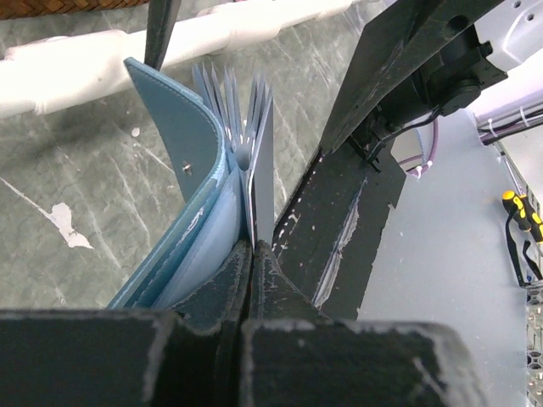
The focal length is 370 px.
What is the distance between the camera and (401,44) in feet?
0.501

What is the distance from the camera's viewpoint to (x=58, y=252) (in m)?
0.214

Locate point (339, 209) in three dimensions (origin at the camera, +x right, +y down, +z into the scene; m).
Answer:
(0.072, 0.007, 0.384)

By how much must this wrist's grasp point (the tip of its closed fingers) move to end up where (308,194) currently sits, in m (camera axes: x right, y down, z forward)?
(0.042, -0.027, 0.212)

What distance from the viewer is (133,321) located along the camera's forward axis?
34 millimetres

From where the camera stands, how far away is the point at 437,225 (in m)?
0.509

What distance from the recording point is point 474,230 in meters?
0.585

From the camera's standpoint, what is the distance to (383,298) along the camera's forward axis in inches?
15.24

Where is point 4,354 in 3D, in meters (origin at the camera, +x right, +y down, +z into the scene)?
(-0.023, 0.013, 0.032)

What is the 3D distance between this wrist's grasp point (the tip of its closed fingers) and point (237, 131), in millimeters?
48

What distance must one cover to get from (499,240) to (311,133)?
1.503 ft

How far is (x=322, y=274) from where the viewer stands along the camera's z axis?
34.3 cm

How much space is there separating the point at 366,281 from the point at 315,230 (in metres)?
0.082

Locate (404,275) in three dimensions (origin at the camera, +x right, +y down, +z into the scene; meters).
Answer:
(0.154, 0.083, 0.423)

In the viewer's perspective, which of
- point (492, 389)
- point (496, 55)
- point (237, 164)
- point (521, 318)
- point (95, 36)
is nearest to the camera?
point (237, 164)

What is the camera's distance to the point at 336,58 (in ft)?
1.527

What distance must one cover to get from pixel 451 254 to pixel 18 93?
0.521 metres

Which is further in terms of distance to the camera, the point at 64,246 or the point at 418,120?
the point at 418,120

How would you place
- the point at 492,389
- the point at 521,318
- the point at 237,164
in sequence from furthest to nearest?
the point at 521,318 > the point at 492,389 > the point at 237,164

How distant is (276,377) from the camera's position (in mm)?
31

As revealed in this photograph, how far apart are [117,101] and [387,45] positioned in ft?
0.627

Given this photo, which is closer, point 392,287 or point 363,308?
point 363,308

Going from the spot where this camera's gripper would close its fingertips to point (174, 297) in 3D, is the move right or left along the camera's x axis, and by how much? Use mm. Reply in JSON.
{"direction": "left", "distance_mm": 19}

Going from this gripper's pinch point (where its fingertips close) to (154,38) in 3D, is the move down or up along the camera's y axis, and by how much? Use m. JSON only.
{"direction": "up", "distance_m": 0.087}

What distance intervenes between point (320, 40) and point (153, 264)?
1.410ft

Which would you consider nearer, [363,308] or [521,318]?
[363,308]

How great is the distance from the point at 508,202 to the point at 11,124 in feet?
2.501
